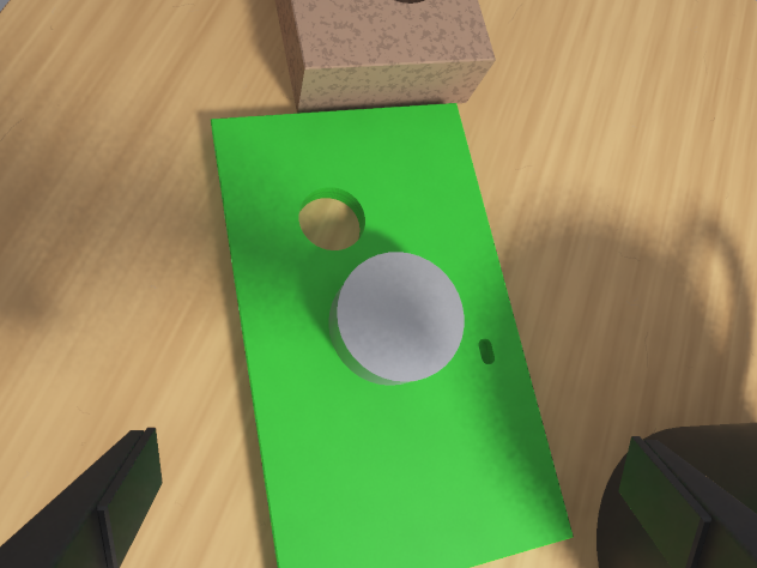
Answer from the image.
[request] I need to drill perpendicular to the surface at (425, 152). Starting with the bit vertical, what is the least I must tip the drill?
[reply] 0 degrees
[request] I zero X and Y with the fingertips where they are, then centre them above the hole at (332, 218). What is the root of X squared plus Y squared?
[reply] 7.7cm
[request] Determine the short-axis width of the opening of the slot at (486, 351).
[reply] 0.5cm
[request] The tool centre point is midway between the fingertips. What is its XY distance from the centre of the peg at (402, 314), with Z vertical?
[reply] 4.2cm
